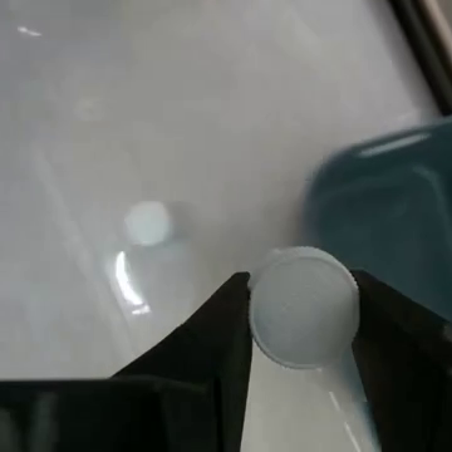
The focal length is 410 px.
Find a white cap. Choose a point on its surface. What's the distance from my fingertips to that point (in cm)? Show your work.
Where the fingertips would meet: at (308, 293), depth ≈ 10.9 cm
White cap: at (303, 305), depth ≈ 9.3 cm
Ahead = object depth - fingertip depth = 9.3 - 10.9 = -1.6 cm
Right of the fingertips ≈ -0.3 cm
Down from the fingertips ≈ 0.0 cm
Distance = √(ahead² + right² + down²) = √((-1.6)² + (-0.3)² + 0.0²) = 1.6 cm
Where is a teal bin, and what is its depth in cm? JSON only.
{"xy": [423, 209], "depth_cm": 32.3}
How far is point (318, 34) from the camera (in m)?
0.33
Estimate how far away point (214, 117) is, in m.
0.31
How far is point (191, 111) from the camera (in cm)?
30.8
